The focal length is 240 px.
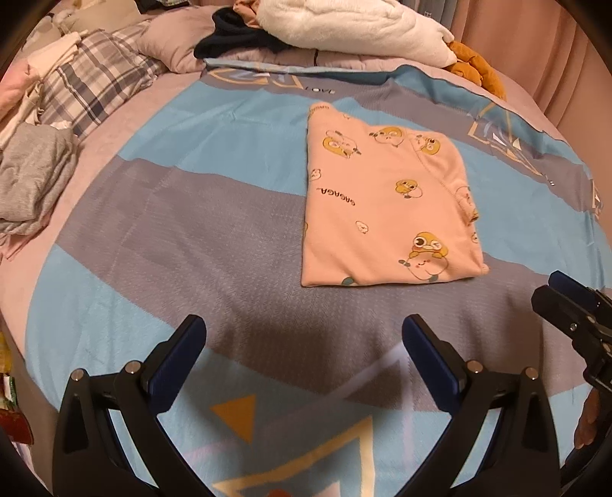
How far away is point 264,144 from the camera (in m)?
0.28

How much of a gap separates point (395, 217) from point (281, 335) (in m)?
0.14

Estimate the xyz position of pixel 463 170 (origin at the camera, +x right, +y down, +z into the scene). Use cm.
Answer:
(17.3, -8.7, 20.7)

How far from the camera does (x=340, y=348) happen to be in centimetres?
15.8

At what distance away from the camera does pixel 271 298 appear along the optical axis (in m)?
0.18

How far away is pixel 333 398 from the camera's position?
13.8 centimetres

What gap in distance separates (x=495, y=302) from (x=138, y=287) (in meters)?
0.35

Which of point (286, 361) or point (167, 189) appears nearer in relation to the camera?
point (286, 361)

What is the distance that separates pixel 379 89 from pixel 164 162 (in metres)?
0.40

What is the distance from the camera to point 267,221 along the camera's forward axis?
0.704 ft

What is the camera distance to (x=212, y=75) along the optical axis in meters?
0.40

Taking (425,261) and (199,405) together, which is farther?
(425,261)

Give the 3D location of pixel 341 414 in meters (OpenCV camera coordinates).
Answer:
(0.024, 0.114, 0.131)

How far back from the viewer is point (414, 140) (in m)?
0.25

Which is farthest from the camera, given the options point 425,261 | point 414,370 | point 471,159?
point 471,159

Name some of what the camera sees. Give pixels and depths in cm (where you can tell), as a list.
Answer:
- crumpled grey cloth (31,180)
- plaid pillow (100,84)
- blue-and-grey striped bedspread (191,184): 23.6 cm

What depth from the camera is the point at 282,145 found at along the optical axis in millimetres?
279

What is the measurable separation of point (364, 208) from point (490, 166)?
312 millimetres
